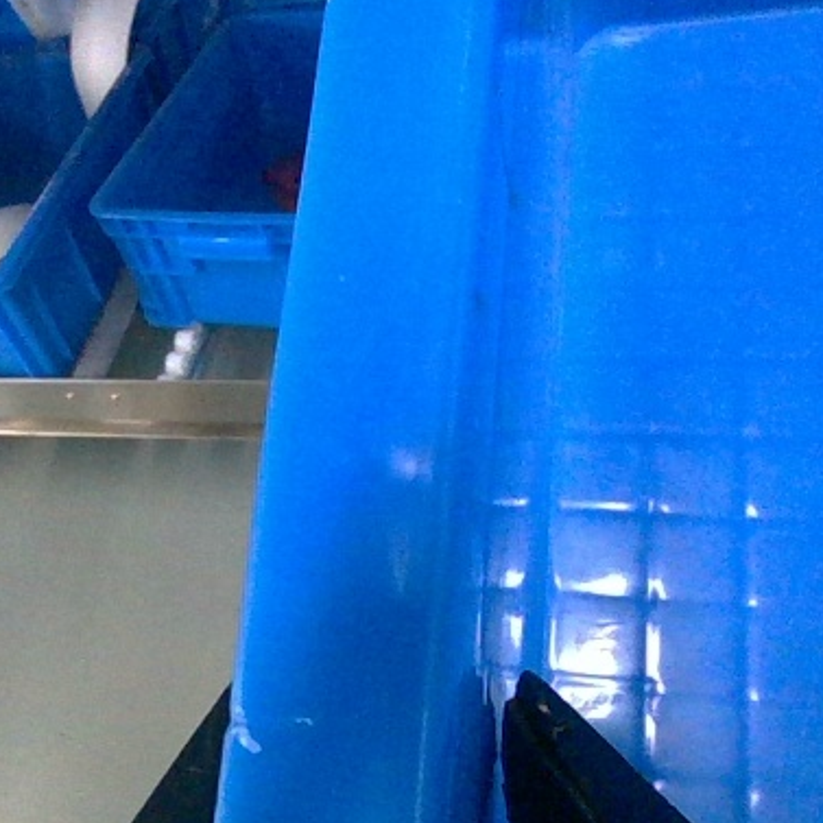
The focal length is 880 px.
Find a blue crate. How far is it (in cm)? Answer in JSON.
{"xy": [197, 223], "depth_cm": 92.7}
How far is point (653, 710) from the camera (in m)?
0.20
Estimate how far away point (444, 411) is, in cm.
7.1
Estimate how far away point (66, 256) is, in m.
0.99
